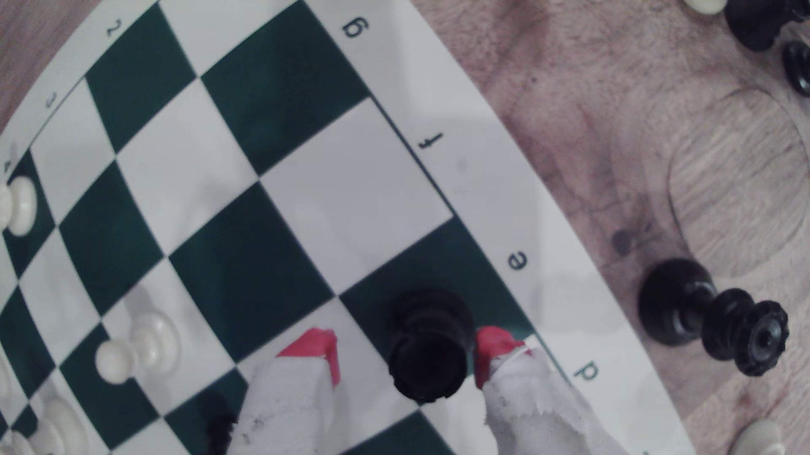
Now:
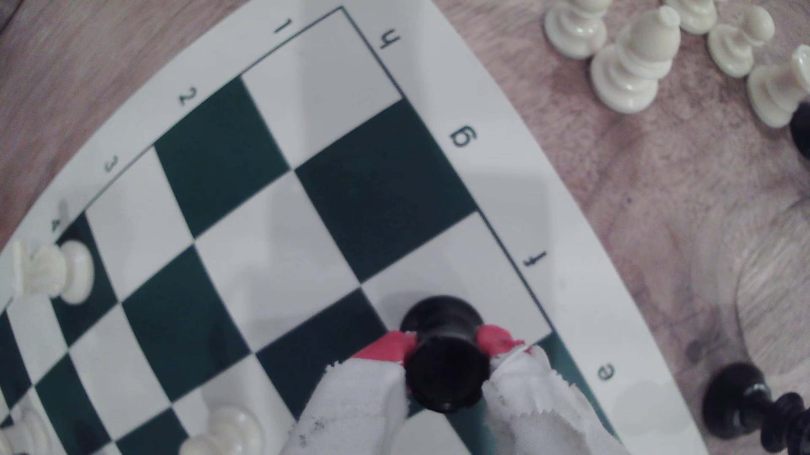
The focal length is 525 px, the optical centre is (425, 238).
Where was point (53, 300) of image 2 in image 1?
[4, 233]
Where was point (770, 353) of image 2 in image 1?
[717, 250]
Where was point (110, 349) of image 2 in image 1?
[51, 276]
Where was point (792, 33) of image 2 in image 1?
out of view
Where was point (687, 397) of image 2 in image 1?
[617, 293]
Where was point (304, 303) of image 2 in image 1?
[209, 202]
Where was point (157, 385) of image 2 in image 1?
[90, 303]
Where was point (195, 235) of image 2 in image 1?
[116, 151]
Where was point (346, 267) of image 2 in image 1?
[245, 162]
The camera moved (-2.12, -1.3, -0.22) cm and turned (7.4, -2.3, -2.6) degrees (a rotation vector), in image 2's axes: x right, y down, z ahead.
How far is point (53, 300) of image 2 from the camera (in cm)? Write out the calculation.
Same point in image 1: (4, 233)
Lens distortion: too large to triangulate
Depth ≈ 14.4 cm
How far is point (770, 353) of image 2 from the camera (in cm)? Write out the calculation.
Same point in image 1: (717, 250)
Lens distortion: too large to triangulate
Depth ≈ 12.7 cm
